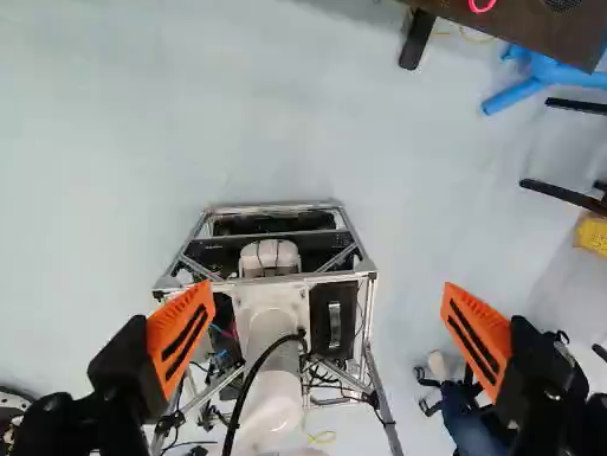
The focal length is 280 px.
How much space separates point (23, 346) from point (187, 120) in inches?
55.57

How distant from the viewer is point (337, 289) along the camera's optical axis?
0.761 metres

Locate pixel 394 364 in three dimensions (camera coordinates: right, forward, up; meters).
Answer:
(0.584, 1.752, -0.870)

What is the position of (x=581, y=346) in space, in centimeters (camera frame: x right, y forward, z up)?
(205.3, 187.3, -87.8)

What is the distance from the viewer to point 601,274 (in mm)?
1580

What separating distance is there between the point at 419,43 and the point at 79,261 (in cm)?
159.9

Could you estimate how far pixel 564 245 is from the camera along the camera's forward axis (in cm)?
145.2

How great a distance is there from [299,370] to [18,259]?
4.460 feet

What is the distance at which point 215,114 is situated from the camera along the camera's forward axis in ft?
3.465

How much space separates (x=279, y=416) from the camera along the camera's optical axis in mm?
519

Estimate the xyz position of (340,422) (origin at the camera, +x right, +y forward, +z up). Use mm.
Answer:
(260, 1945, -1356)

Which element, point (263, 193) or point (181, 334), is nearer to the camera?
point (181, 334)

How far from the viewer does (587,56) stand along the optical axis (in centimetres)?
44.4

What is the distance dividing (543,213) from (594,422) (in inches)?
67.36

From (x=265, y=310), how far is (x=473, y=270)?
1.280 metres

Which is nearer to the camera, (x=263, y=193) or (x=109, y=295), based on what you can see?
(x=263, y=193)

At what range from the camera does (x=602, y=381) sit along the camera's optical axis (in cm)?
210.4

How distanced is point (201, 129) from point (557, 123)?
1510 mm

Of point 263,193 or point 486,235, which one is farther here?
point 486,235

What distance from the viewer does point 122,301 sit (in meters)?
1.388

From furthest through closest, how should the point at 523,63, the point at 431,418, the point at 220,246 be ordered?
the point at 431,418 > the point at 523,63 > the point at 220,246

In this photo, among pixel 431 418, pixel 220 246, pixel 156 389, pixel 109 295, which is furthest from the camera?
pixel 431 418

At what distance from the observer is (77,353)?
4.935 ft
